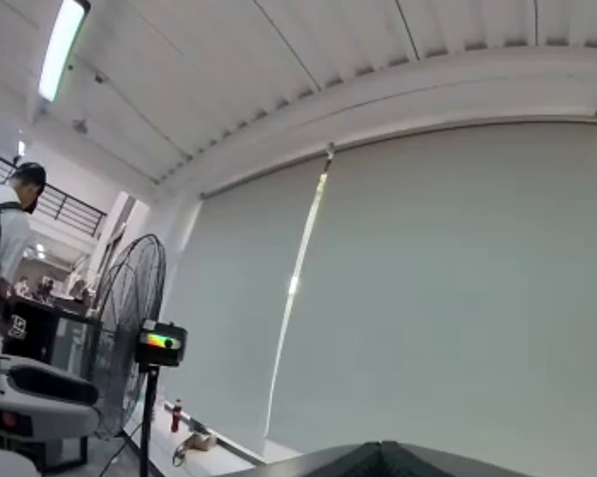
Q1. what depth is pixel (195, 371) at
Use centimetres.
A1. 180.6 cm.

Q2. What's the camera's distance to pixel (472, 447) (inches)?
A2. 23.7 in.

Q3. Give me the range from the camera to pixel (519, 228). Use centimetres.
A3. 91.1 cm.

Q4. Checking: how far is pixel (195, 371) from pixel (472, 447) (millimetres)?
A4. 1874 mm.

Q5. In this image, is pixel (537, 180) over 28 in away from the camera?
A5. Yes.

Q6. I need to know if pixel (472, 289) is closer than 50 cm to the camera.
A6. No.

